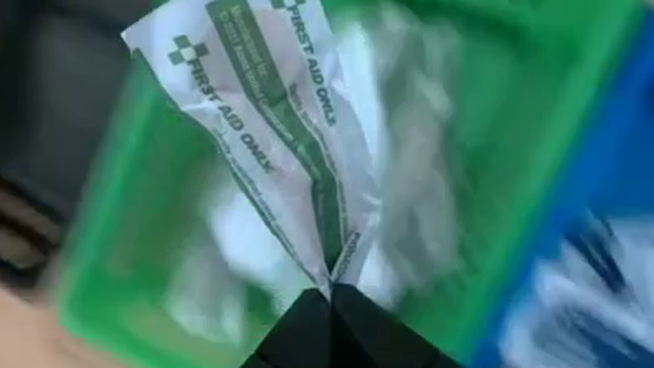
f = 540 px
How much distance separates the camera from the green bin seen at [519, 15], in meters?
It's 0.171 m away.

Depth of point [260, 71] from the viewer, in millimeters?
110 mm or so.

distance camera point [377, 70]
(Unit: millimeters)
Close to 170 mm.

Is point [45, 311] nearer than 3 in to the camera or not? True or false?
false

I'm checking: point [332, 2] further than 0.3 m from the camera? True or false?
false

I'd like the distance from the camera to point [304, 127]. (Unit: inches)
About 4.4 in from the camera.

